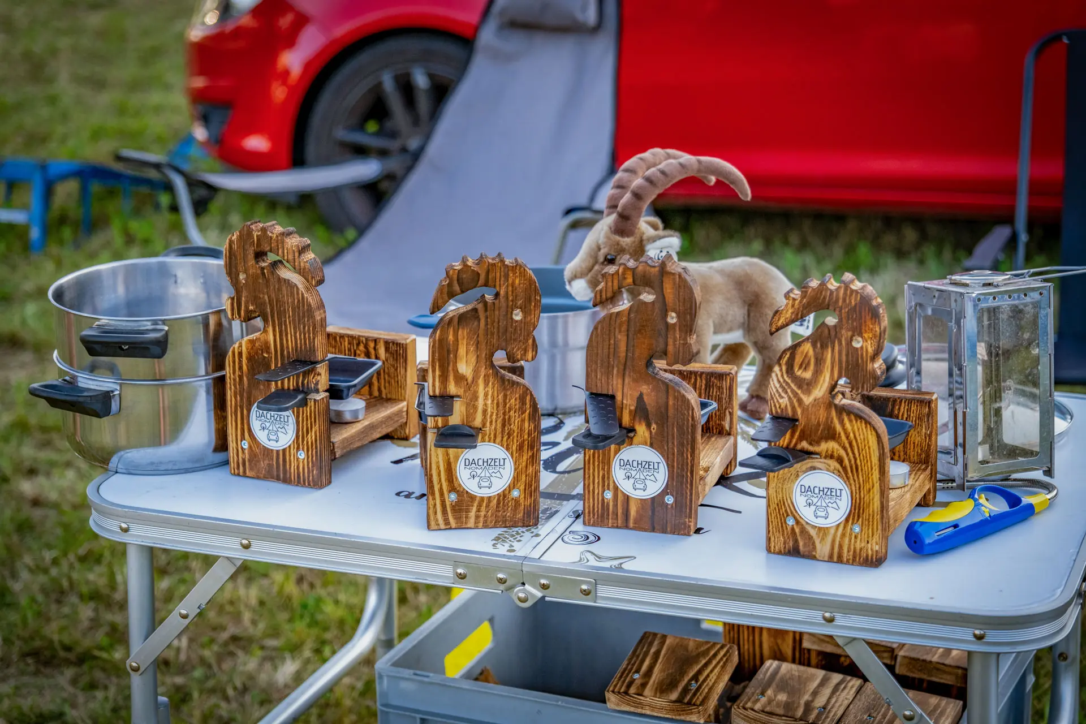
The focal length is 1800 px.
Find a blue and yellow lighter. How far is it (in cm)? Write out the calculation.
Location: (970, 519)
Edges: (905, 541), (1047, 496)
Size in pixels = √((1047 − 905)² + (541 − 496)²) = 149 px
Actual size ≈ 14.2 cm
Depth = focal length × actual size / size in pixels = 1800 × 14.2 / 149 = 171.5 cm
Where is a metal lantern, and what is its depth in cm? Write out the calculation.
Location: (985, 369)
Edges: (968, 271), (1004, 473)
Size in pixels = √((1004 − 968)² + (473 − 271)²) = 205 px
Actual size ≈ 20.8 cm
Depth = focal length × actual size / size in pixels = 1800 × 20.8 / 205 = 182.6 cm
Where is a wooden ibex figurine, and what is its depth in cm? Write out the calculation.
Location: (841, 432)
Edges: (841, 278), (844, 563)
Size in pixels = √((844 − 841)² + (563 − 278)²) = 285 px
Actual size ≈ 26.0 cm
Depth = focal length × actual size / size in pixels = 1800 × 26.0 / 285 = 164.2 cm
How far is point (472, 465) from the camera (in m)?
1.731
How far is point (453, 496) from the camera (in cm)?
174.0
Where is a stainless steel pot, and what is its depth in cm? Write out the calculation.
Location: (147, 317)
Edges: (55, 315), (258, 326)
Size in pixels = √((258 − 55)² + (326 − 315)²) = 203 px
Actual size ≈ 21.1 cm
Depth = focal length × actual size / size in pixels = 1800 × 21.1 / 203 = 187.1 cm
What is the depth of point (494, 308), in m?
1.705
